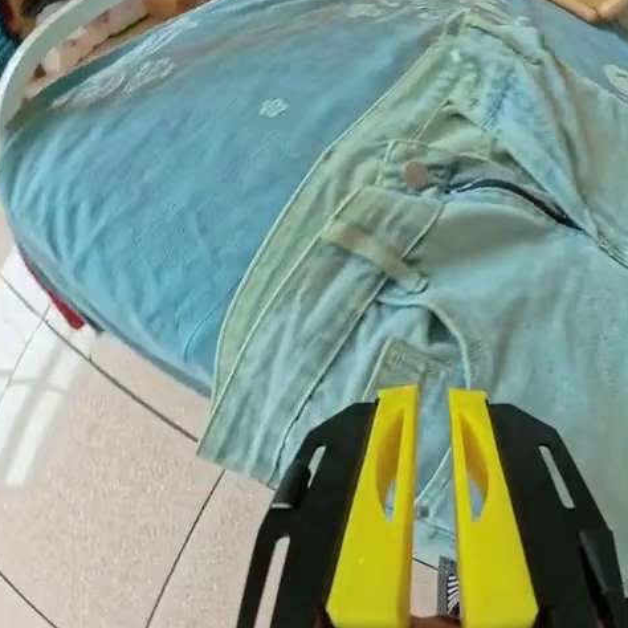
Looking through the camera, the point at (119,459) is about 599 mm away.
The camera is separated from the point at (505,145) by 234 mm.
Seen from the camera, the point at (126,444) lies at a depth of 608 mm.
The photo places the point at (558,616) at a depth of 39 mm.
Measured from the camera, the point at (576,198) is 223 mm away.
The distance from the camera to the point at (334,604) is 54 mm.
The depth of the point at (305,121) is 259 mm.
